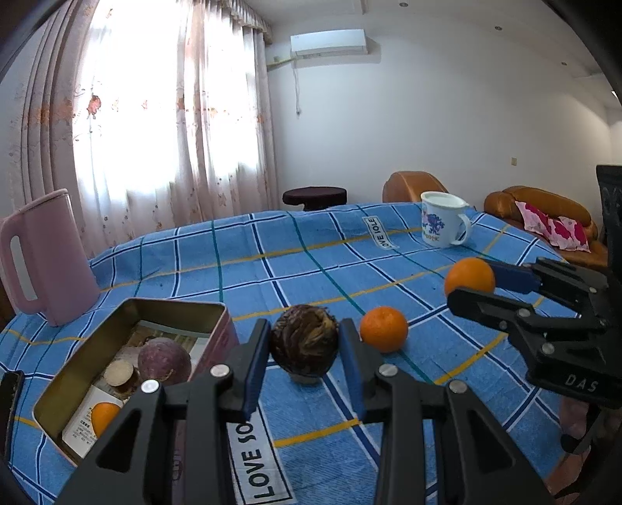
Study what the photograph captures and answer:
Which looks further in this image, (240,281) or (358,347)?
(240,281)

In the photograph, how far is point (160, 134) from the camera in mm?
985

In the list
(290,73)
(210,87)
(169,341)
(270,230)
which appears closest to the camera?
(169,341)

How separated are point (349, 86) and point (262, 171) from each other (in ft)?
4.32

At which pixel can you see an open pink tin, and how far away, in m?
[128, 323], 0.227 m

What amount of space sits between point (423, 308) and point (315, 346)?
0.20 metres

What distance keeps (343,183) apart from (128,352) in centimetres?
250.6

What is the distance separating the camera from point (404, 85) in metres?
1.78

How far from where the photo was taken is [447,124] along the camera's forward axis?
1.85m

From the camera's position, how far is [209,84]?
1.23 m

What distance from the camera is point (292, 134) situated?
232.0 cm

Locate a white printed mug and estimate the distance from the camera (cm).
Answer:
(443, 225), 39.6 cm

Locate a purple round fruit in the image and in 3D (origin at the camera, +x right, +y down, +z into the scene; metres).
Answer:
[164, 362], at (-0.109, 0.075, 0.151)

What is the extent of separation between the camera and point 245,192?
2.01 meters

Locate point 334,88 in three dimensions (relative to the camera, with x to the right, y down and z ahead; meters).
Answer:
(0.315, -1.868, 1.985)

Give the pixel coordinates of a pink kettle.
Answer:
[46,256]

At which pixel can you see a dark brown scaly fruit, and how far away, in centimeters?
(304, 345), 10.6 centimeters

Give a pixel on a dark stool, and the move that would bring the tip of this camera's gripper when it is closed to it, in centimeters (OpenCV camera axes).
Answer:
(314, 196), offset (9.2, -64.3, 190.8)

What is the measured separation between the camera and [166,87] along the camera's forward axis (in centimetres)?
89.0

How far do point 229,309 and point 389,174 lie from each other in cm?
243.2

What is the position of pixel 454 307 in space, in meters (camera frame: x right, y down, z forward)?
(0.086, 0.024, 0.116)

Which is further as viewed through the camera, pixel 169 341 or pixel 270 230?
pixel 270 230

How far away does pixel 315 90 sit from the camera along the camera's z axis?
2044 millimetres
